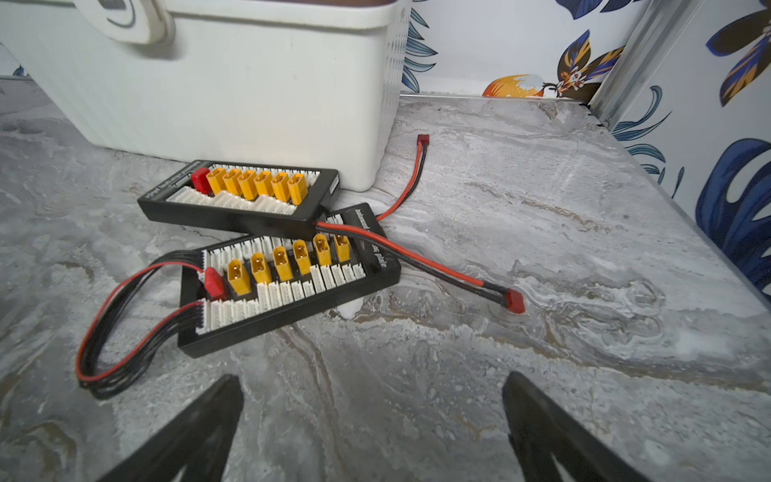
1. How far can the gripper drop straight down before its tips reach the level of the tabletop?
~0.063 m.
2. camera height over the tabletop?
~0.168 m.
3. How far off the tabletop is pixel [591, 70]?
~0.022 m.
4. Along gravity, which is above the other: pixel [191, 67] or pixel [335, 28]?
Pixel [335, 28].
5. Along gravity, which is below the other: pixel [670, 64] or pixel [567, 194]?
Pixel [567, 194].
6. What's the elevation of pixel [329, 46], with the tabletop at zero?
~0.115 m.
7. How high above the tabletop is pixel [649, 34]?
~0.074 m.
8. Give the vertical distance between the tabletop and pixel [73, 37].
~0.105 m.
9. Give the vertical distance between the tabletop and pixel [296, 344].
~0.000 m.
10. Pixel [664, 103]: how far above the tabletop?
~0.022 m.
